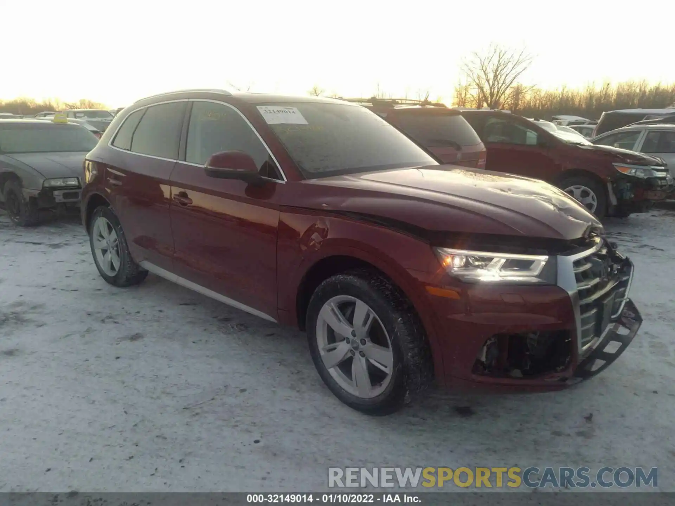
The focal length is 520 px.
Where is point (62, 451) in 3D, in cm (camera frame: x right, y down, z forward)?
(-131, 94, 250)

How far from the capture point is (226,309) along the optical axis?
4.25m

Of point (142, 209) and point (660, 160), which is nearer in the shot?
point (142, 209)

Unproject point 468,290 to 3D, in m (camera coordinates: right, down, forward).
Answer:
(0.56, 0.16, 2.26)

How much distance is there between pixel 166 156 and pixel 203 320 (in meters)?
1.27

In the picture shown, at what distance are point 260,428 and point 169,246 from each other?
1.73 meters

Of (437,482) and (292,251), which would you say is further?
(292,251)

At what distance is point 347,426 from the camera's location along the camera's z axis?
271cm

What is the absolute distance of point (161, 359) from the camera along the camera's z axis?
11.2ft

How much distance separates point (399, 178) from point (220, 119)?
133 centimetres

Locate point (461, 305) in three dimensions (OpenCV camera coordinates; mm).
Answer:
(537, 226, 2271)

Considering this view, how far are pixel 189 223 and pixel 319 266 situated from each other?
121 cm

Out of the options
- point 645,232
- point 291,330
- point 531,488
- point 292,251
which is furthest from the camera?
point 645,232

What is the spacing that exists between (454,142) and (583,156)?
2.26 metres

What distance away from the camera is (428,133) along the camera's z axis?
6.58m

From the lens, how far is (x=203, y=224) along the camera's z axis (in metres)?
3.46

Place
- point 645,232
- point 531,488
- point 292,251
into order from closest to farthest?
point 531,488 < point 292,251 < point 645,232

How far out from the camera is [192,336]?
3.76 metres

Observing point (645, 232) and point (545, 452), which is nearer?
point (545, 452)

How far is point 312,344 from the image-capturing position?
2.95m

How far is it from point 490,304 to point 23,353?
3034 millimetres

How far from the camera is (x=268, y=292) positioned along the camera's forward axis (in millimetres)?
3131

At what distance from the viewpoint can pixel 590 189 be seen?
739cm
